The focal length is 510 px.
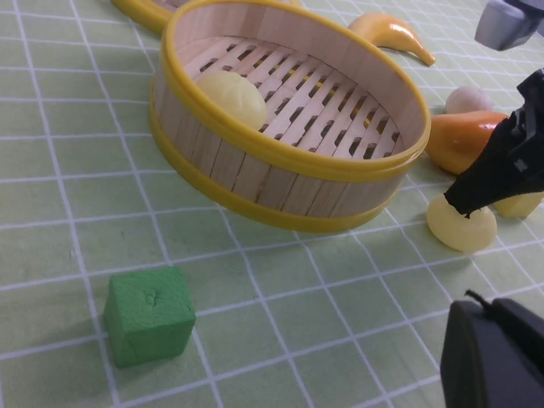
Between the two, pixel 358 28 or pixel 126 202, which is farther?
pixel 358 28

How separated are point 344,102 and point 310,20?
0.270ft

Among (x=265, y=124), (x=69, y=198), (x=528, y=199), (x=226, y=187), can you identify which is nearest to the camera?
(x=69, y=198)

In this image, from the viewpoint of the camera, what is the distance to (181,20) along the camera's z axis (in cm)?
39.1

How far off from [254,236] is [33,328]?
0.146 metres

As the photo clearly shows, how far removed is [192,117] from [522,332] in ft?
0.886

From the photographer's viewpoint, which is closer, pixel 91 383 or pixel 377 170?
pixel 91 383

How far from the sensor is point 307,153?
12.71 inches

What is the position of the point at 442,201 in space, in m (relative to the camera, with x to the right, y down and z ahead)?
(0.133, -0.002, 0.397)

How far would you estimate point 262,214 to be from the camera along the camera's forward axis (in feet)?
1.166

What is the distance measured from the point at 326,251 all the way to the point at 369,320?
5.8 cm

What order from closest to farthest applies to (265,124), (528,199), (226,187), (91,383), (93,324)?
(91,383) < (93,324) < (226,187) < (265,124) < (528,199)

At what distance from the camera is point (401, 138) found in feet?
1.405

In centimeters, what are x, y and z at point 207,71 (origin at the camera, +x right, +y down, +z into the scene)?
(-5.3, -10.9, 42.2)

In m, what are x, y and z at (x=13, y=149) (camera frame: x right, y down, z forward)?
(-0.165, -0.035, 0.333)

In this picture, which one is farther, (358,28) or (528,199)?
(358,28)

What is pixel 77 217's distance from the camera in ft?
1.027

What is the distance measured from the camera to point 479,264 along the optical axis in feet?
1.334

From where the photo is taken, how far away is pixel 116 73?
424mm

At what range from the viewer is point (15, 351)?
0.812 feet

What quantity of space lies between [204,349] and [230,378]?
0.021 m

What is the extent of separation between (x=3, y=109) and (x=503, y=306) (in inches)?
13.73

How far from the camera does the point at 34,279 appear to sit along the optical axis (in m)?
0.276
